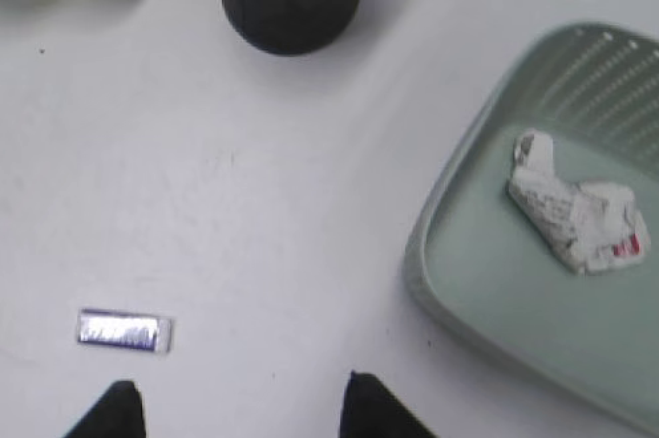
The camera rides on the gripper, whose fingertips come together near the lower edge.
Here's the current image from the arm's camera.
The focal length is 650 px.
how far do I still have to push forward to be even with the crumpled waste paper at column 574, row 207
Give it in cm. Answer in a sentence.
The along-axis distance from the fingertips to the crumpled waste paper at column 574, row 207 works out to 21.9 centimetres.
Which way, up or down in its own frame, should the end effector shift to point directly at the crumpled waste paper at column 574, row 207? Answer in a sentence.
In the gripper frame, the vertical direction toward the crumpled waste paper at column 574, row 207 is down.
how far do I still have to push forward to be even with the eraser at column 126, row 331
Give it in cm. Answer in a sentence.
The along-axis distance from the fingertips to the eraser at column 126, row 331 works out to 22.4 centimetres.
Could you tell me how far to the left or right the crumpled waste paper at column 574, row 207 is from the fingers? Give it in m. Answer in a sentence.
For the fingers to line up with the crumpled waste paper at column 574, row 207, the hand should shift 0.173 metres right.
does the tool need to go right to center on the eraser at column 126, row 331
nope
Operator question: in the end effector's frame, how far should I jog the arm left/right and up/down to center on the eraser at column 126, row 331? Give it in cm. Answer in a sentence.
Aligning the claw with the eraser at column 126, row 331 in the gripper's own frame takes 6.1 centimetres left and 9.5 centimetres down.
